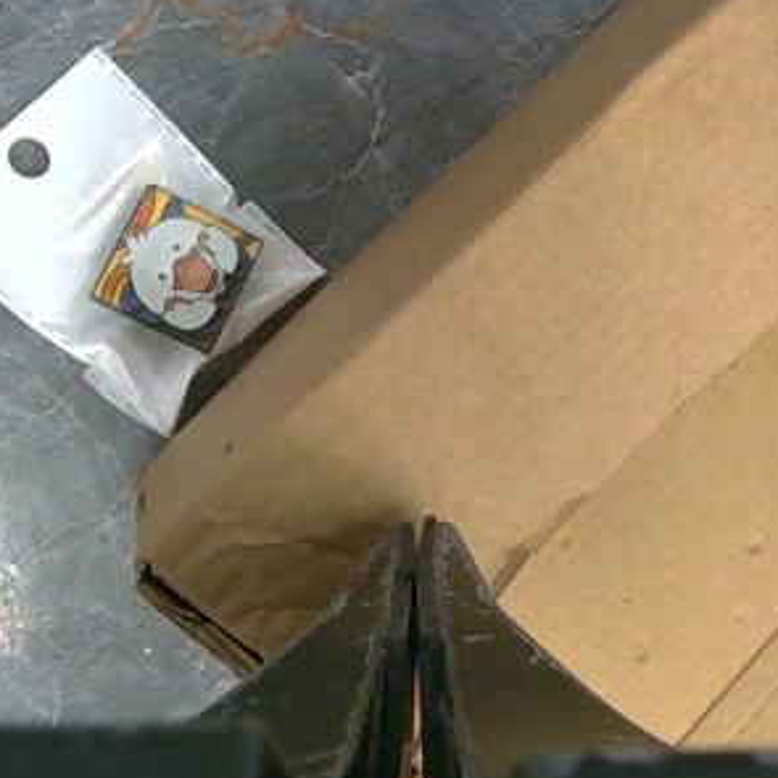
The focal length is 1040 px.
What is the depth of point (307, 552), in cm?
14.7
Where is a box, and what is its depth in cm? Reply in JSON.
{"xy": [679, 344], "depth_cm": 16.0}
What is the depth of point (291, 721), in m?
0.08
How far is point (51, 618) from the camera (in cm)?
21.6
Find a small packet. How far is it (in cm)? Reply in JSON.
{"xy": [98, 225], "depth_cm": 20.9}
